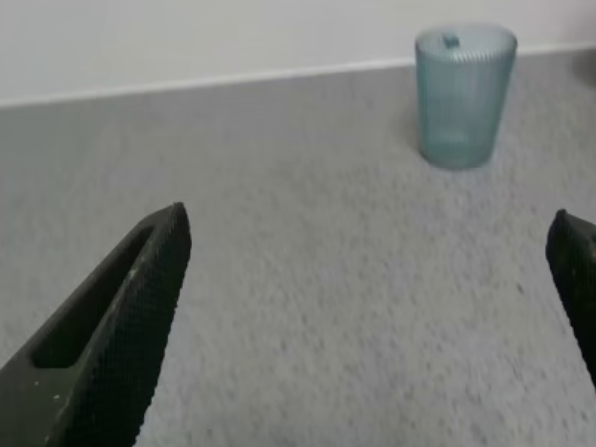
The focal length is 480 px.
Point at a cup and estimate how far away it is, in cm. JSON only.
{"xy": [464, 92], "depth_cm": 39.3}
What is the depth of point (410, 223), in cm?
40.9
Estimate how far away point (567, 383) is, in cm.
28.9
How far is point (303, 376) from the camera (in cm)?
31.2
